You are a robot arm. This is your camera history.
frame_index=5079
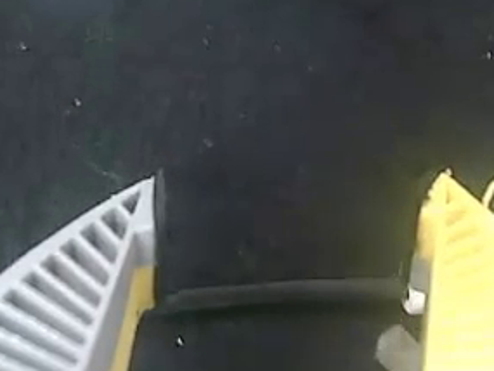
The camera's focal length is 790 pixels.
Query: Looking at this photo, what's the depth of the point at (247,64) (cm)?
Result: 18.4cm.
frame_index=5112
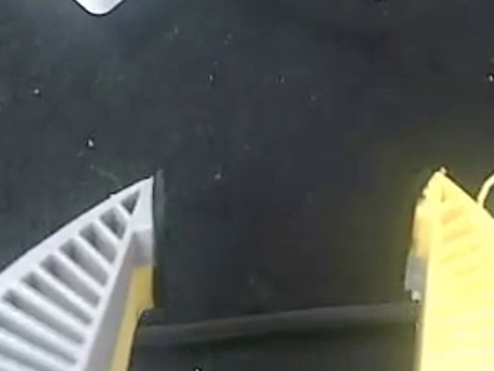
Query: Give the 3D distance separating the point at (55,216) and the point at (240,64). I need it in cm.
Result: 5.7cm.
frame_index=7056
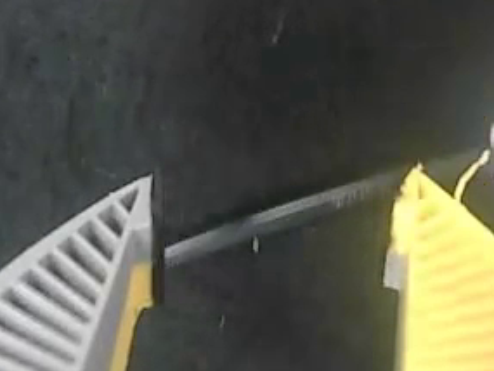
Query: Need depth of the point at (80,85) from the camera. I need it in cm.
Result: 14.1cm.
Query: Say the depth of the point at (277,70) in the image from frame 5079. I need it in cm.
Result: 18.6cm.
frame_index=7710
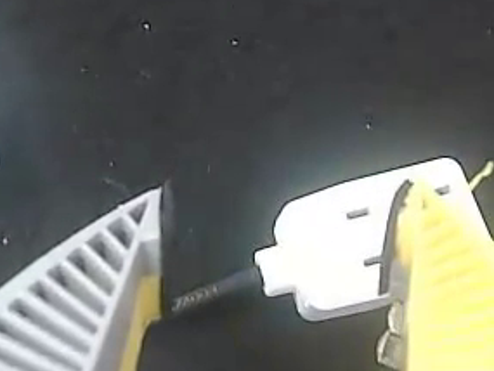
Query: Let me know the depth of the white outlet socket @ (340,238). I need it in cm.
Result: 19.6cm.
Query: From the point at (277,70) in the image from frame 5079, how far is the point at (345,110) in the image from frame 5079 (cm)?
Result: 1.9cm.
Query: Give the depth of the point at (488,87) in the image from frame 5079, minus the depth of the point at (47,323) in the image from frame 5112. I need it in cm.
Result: 10.5cm.
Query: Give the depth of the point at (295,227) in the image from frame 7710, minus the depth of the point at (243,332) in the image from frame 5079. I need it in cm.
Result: 2.7cm.
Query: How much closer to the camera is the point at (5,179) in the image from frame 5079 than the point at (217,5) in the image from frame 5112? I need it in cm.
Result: 2.9cm.
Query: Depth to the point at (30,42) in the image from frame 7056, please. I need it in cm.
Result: 13.8cm.
